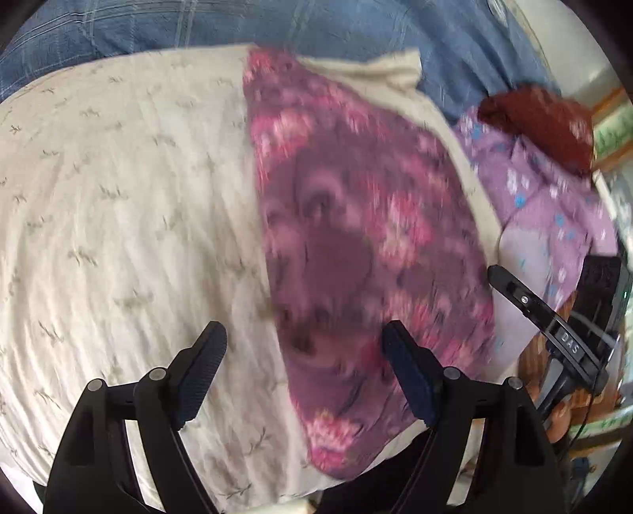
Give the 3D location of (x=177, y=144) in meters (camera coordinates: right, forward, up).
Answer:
(-0.097, 0.149, 0.087)

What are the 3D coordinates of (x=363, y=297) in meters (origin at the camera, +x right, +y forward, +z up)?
(0.033, 0.138, -0.022)

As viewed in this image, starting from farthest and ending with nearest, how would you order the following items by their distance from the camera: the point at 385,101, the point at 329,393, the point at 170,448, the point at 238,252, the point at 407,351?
1. the point at 385,101
2. the point at 238,252
3. the point at 329,393
4. the point at 407,351
5. the point at 170,448

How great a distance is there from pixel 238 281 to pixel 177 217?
5.7 centimetres

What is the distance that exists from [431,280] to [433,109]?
363mm

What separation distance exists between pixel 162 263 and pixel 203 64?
228 mm

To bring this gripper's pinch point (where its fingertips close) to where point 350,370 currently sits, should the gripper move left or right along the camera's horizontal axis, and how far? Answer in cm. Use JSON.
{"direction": "right", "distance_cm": 2.5}

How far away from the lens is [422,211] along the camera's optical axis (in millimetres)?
179

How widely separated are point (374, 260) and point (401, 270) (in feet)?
0.077

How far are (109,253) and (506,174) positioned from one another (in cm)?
54.0

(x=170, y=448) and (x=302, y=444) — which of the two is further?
(x=302, y=444)

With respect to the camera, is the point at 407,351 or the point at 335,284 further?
the point at 335,284

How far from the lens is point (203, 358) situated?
90 mm

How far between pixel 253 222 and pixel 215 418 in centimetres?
13.3

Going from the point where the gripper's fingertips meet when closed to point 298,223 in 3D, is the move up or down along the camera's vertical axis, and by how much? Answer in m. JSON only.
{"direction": "up", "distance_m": 0.056}

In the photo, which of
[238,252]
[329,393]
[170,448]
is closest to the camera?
[170,448]

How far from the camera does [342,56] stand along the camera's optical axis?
29.0 centimetres

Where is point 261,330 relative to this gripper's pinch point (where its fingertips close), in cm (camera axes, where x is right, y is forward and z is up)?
(-2.9, 1.9, -1.0)

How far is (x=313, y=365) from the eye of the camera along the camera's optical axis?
4.77 inches

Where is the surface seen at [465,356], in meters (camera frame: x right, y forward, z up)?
(0.139, 0.168, -0.085)

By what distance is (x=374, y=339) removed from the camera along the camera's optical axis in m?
0.134

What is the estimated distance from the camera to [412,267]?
0.159 metres

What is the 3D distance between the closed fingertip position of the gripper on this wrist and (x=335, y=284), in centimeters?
2.7

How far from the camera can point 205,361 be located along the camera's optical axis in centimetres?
9.2

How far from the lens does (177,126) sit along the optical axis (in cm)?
15.3

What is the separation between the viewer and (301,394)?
120 millimetres

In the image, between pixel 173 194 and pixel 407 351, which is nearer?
pixel 407 351
